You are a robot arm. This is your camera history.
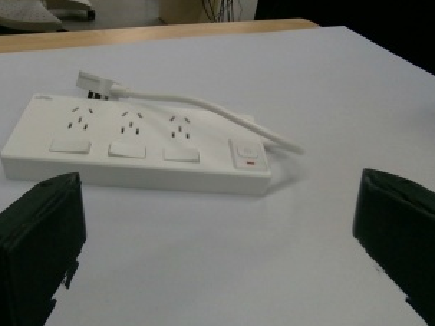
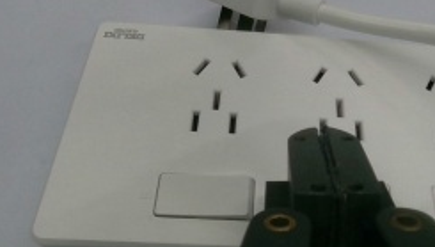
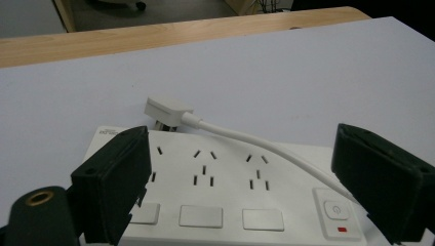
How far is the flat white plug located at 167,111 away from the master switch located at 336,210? 156 mm
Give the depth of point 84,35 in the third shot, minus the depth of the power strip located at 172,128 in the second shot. 206 mm
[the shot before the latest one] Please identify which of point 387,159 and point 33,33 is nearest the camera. point 387,159
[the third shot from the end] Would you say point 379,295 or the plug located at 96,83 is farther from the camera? the plug located at 96,83
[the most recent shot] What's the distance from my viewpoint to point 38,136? 203 mm
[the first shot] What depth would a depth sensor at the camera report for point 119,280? 196 mm
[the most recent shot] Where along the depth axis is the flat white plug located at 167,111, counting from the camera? 191 mm
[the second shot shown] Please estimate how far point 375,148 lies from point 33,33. 161 mm
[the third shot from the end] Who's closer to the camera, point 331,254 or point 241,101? point 331,254
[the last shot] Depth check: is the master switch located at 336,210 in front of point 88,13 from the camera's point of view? yep
